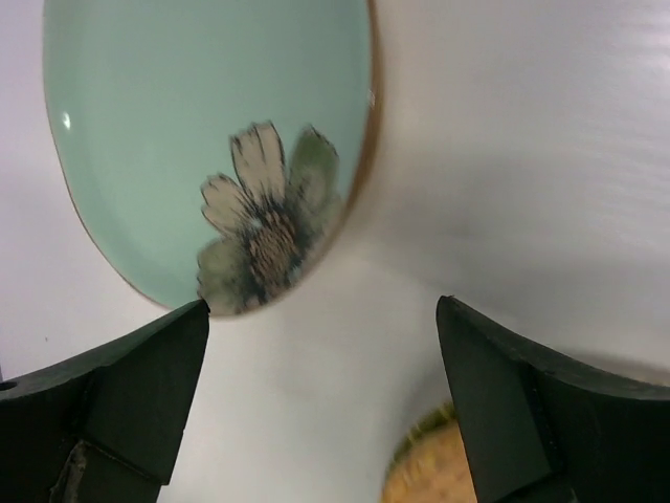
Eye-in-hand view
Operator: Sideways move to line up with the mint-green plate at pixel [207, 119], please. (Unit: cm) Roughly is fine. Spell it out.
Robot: left by six centimetres
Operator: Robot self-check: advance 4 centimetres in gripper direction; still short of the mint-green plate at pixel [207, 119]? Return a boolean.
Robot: true
